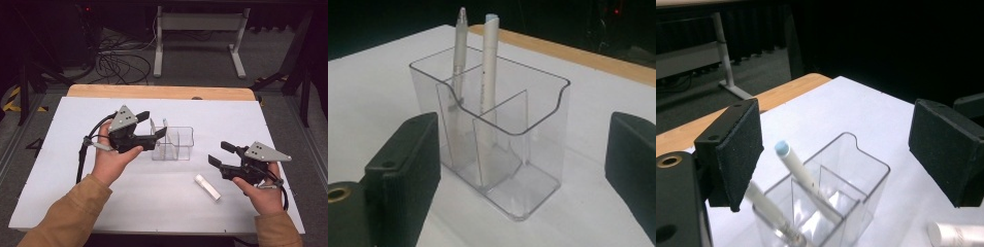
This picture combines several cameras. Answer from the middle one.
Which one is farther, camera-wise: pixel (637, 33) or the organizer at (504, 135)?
pixel (637, 33)
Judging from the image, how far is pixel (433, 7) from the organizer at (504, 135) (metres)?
0.992
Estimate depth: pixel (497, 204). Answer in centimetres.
24.8
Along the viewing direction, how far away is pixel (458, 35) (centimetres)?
27.4
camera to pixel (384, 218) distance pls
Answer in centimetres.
6.3
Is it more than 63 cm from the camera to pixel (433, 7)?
Yes.
